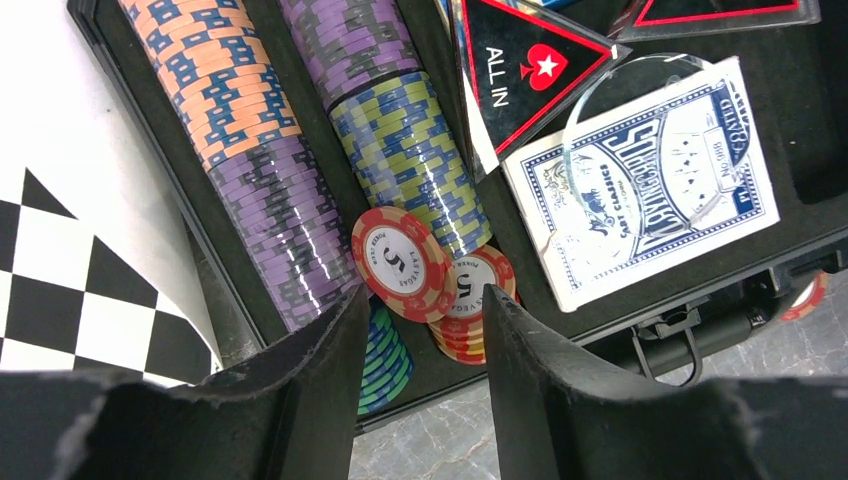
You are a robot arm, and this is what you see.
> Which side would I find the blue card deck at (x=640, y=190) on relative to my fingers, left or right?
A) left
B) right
B)
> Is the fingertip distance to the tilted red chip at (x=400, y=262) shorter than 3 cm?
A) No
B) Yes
B)
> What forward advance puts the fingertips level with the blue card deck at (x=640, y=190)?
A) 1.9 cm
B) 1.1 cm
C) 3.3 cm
C)
